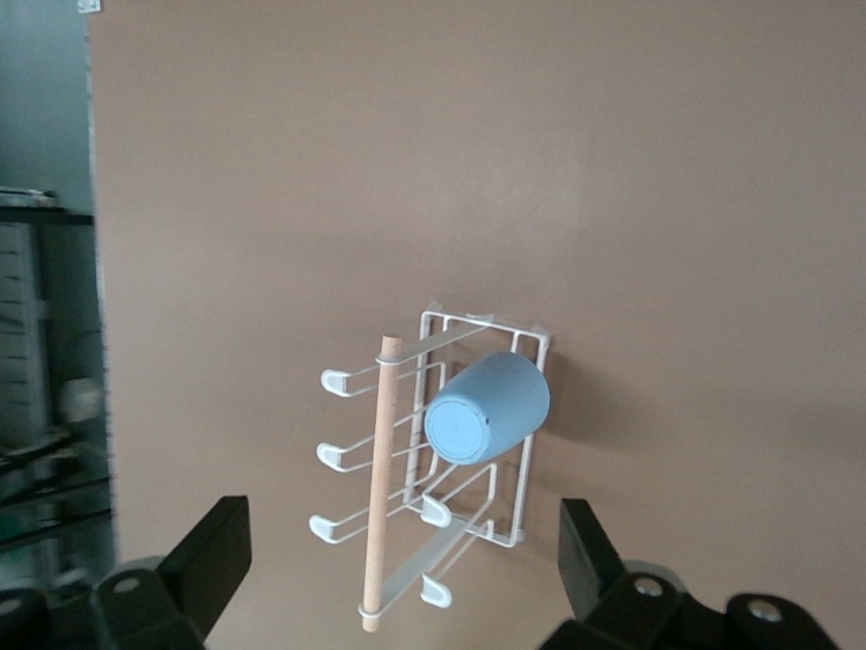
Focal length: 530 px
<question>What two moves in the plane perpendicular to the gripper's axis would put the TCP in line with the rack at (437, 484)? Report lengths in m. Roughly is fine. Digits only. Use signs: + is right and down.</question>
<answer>[+0.01, +0.15]</answer>
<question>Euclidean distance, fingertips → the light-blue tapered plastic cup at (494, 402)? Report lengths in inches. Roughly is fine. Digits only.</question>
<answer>9</answer>
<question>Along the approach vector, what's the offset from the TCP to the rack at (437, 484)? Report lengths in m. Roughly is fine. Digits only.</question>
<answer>0.42</answer>
